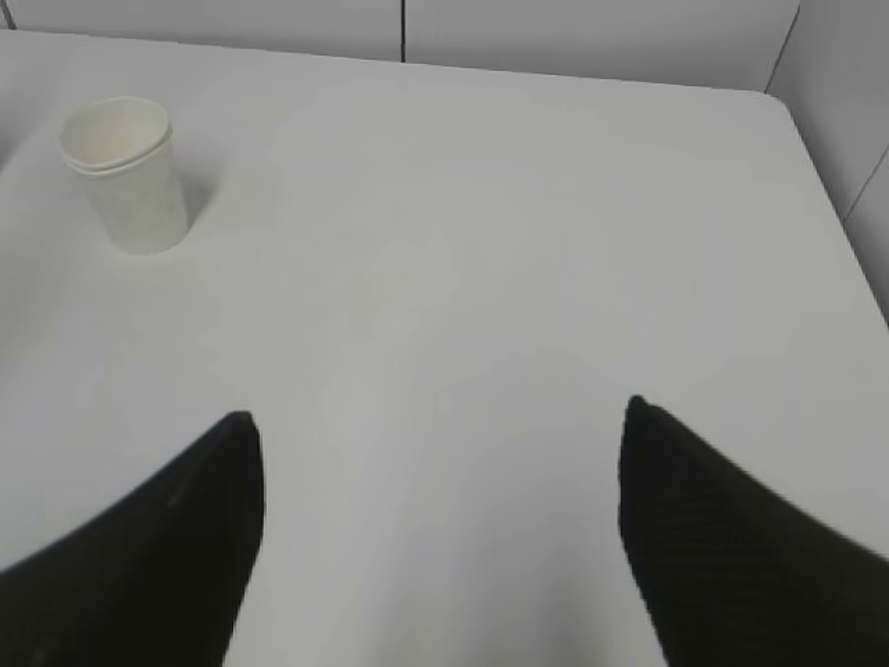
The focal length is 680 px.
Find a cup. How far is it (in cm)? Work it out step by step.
Location: (127, 173)
Endpoints: (109, 98), (137, 253)
Span in pixels = √((137 - 109)² + (253 - 98)²) = 158 px
True span ≈ 10.5 cm
Distance from the camera = focal length · true span / span in pixels = 680 · 10.5 / 158 = 45.2 cm
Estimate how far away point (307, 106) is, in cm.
63.2
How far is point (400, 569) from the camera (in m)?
0.350
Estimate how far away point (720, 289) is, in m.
0.495
